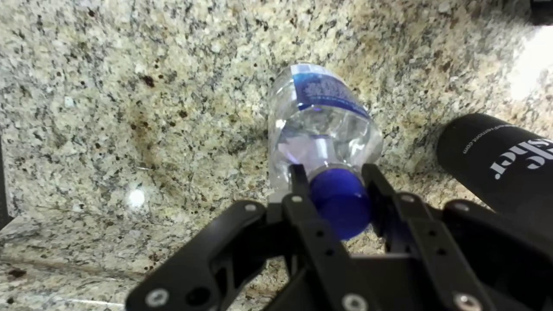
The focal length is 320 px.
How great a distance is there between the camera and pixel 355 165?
0.171 m

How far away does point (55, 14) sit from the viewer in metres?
0.262

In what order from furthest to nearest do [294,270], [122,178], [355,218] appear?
1. [122,178]
2. [355,218]
3. [294,270]

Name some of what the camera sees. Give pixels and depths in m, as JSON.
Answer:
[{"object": "dark blue plastic cap", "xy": [341, 203], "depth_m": 0.139}]

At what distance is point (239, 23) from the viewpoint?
0.275 meters

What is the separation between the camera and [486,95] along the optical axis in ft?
1.041

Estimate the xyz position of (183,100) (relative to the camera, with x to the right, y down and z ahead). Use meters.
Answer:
(-0.089, -0.053, 0.298)

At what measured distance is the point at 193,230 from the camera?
356 millimetres

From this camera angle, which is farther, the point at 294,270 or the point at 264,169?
the point at 264,169

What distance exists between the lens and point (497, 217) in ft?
0.378

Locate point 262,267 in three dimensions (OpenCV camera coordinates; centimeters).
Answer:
(-0.6, 4.3, 12.4)

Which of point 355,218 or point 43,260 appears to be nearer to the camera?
point 355,218

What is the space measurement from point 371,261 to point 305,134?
94mm

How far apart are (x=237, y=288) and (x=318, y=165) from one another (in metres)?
0.074

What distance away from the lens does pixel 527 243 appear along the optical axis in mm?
99

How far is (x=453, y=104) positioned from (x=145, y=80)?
29.9 centimetres

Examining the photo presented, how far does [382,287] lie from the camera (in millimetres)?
84

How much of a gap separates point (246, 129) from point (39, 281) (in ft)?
0.683
